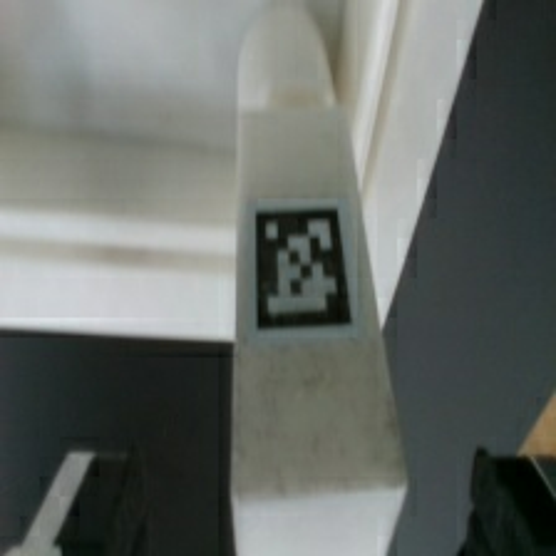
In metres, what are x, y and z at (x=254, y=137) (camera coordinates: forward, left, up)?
(0.107, 0.008, 0.021)

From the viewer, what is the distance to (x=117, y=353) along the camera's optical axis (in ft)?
0.646

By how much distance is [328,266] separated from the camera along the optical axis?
0.090m

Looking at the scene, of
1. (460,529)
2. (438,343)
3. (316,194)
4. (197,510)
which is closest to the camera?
(316,194)

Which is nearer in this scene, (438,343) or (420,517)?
(438,343)

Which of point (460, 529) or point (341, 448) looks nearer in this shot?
point (341, 448)

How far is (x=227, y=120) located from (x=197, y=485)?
152 millimetres

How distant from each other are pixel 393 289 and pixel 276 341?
8.8 cm

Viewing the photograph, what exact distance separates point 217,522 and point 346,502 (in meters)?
0.222

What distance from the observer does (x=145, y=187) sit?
14.6cm

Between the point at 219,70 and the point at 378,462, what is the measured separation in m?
0.103

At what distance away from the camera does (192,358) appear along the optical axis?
204 millimetres

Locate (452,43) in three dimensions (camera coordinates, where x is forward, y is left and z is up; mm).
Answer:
(116, -50, 38)

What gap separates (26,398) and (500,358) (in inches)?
10.25

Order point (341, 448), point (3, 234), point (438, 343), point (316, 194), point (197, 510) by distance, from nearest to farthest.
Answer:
point (341, 448)
point (316, 194)
point (3, 234)
point (438, 343)
point (197, 510)

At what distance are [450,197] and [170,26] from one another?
4.94 inches

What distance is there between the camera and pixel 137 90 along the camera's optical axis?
0.143 metres

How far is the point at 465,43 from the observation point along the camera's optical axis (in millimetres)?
116

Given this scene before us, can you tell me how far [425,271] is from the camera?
7.66 inches

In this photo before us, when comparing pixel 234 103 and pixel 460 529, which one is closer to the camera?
pixel 234 103

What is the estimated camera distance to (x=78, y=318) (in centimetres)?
14.9

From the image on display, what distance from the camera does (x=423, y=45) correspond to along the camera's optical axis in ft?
0.379

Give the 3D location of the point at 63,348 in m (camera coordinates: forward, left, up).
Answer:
(0.193, 0.107, -0.021)
